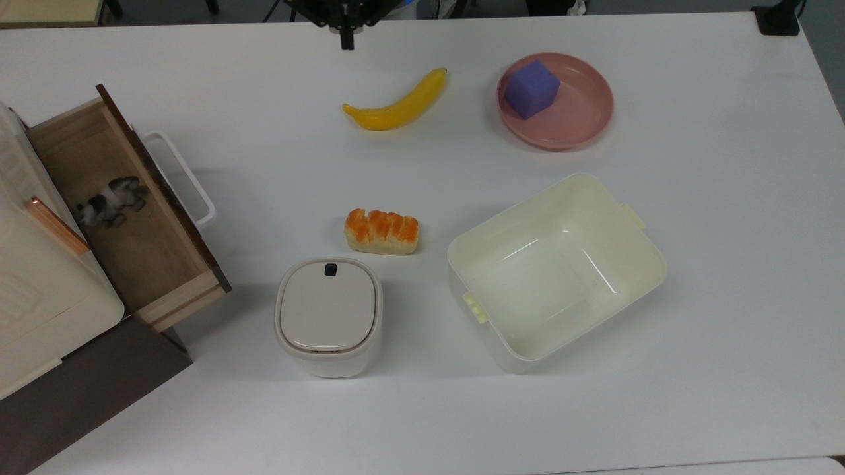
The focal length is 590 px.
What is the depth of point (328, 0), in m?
0.60
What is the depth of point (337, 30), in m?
0.66
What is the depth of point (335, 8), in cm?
61.3
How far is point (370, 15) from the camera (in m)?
0.64
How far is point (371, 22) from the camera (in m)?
0.64
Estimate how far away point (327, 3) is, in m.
0.60
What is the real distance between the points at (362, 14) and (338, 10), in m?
0.04
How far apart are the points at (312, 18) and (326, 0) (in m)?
0.04
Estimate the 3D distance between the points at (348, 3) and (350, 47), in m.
0.07
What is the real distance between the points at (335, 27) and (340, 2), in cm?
3.8
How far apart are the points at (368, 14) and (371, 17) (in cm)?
0.9
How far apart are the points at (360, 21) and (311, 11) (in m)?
0.06
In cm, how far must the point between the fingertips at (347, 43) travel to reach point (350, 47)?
1.3
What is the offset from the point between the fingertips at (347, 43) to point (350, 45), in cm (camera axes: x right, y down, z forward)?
0.5, 0.7, -1.2
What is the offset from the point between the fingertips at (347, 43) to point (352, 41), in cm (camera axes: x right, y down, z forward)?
0.8, 0.4, -2.0
